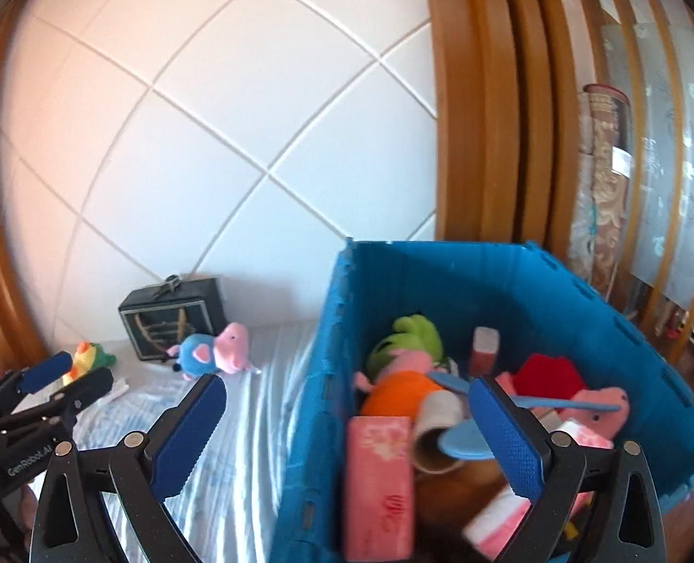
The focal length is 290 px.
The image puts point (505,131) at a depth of 58.6 centimetres.
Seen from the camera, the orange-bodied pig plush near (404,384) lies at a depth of 32.0 centimetres.
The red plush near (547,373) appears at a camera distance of 32.9 centimetres.
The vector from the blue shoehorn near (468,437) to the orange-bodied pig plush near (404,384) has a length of 16.4 centimetres.
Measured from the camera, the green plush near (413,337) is 50.5 centimetres away.
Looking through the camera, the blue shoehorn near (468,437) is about 15.7 centimetres away.
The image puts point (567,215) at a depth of 72.3 centimetres.
